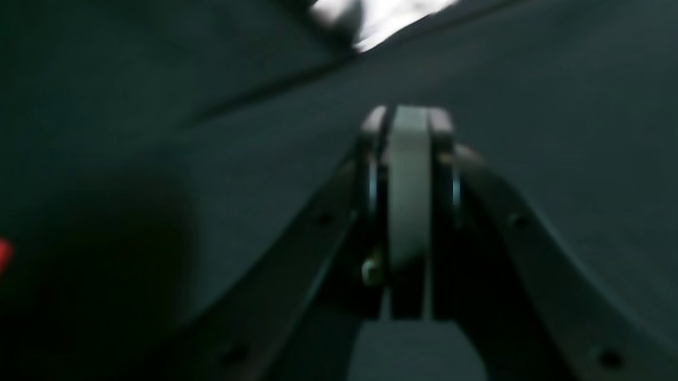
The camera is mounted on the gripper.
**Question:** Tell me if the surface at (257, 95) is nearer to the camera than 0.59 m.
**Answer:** yep

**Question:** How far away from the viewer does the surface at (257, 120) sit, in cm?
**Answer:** 23.6 cm

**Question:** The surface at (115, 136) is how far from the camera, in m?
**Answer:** 0.218 m

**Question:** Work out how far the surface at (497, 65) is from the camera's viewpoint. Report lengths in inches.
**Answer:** 11.4 in

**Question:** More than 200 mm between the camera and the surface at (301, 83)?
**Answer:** yep

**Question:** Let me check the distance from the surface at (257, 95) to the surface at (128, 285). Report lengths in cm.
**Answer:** 10.0 cm

